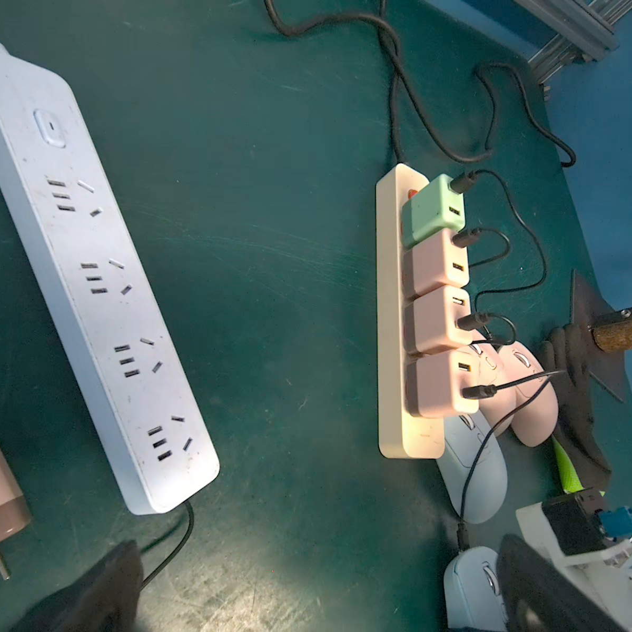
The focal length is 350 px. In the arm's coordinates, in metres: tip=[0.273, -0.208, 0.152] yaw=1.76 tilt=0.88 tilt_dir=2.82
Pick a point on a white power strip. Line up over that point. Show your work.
White power strip: pixel (21, 101)
Spot straight below the gripper: (199, 493)
Offset right in the picture: about -0.109 m
Offset up in the picture: about 0.181 m
Picture right, in the arm's axes = (cos(yaw), sin(yaw)) = (cos(1.76), sin(1.76)) = (-0.188, 0.982)
Picture up, in the arm's axes = (-sin(yaw), cos(yaw)) = (-0.982, -0.188)
Move = offset right * picture right + offset up * picture up = -0.109 * (-0.188, 0.982) + 0.181 * (-0.982, -0.188) = (-0.157, -0.141) m
Target = tip + move = (0.273, -0.208) + (-0.157, -0.141) = (0.116, -0.349) m
Length of the move = sqrt((-0.157)^2 + (-0.141)^2) = 0.211 m
Already lined up (within 0.02 m)? 0.211 >= 0.02, so no
